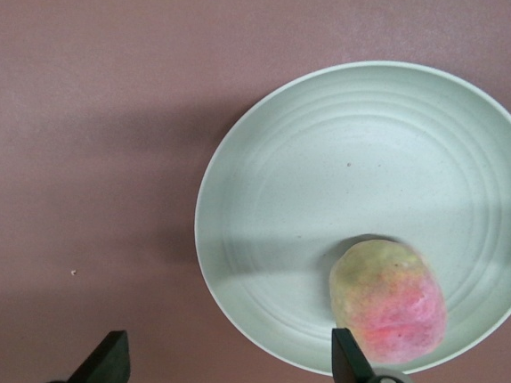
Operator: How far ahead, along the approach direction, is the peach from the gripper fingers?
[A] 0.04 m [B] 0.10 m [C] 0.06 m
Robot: A
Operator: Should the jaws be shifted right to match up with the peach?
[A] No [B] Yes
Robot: B
